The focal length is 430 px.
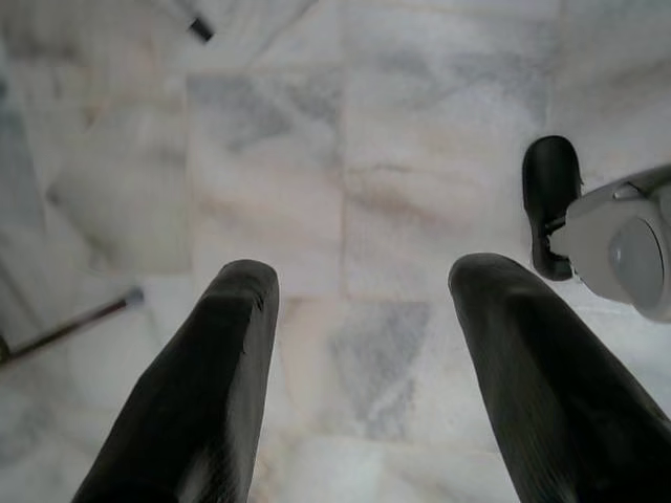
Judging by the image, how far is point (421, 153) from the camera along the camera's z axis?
614 mm

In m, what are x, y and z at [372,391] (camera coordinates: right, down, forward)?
(0.058, 0.234, 0.700)

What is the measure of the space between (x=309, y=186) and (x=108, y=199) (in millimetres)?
411

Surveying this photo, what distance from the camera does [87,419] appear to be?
0.87 metres

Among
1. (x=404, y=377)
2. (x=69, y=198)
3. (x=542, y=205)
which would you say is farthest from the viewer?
(x=69, y=198)

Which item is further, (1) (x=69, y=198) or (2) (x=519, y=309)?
(1) (x=69, y=198)

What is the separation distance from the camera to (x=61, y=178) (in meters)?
0.83

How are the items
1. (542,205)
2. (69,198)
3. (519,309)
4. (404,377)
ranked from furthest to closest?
(69,198), (404,377), (542,205), (519,309)

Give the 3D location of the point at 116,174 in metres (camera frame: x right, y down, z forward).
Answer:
(-0.403, -0.135, 0.782)

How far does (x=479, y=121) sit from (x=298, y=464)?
0.64m

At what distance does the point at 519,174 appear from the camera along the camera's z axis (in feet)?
1.93

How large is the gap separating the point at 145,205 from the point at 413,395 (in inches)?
22.34

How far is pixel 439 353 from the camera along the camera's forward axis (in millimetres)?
662

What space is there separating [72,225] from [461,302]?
92.4 cm

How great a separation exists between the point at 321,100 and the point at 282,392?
48.6cm

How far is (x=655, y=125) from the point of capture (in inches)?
21.29

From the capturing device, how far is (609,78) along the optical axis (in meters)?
0.54

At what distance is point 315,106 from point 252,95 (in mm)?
102

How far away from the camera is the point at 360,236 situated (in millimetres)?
658

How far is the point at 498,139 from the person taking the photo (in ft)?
1.93

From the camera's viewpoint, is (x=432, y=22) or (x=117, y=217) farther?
(x=117, y=217)

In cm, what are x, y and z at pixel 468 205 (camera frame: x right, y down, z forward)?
(18.7, -6.1, 61.3)

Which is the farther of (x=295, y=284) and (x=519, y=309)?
(x=295, y=284)
